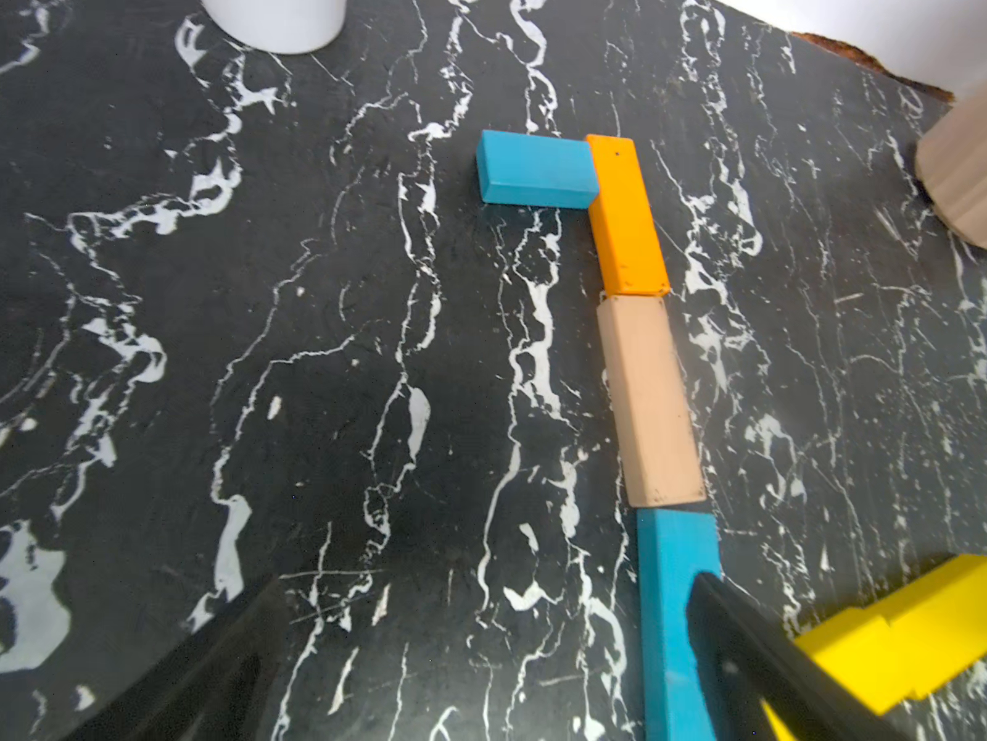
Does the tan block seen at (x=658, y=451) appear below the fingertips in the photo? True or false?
False.

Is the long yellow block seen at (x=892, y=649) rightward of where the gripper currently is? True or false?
true

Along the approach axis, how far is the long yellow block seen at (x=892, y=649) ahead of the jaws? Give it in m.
0.04 m forward.

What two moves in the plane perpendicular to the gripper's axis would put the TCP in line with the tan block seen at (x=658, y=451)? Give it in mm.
The sideways and vertical offset from the gripper's axis to the tan block seen at (x=658, y=451) is 73 mm to the right and 25 mm down.

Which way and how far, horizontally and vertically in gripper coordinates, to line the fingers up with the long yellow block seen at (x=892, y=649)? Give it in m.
Go 0.17 m to the right and 0.10 m down.

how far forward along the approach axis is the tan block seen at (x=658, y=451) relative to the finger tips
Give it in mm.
That'd be 80 mm.

